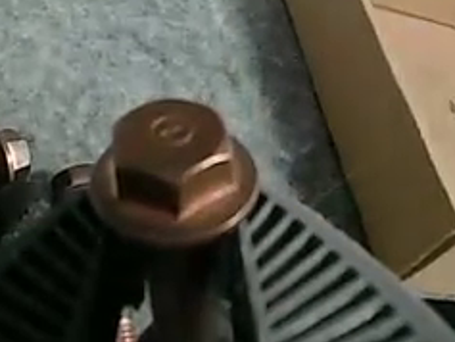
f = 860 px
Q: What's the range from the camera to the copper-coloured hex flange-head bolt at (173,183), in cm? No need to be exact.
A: 11 centimeters
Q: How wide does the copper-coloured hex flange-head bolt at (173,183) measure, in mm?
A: 20 millimeters
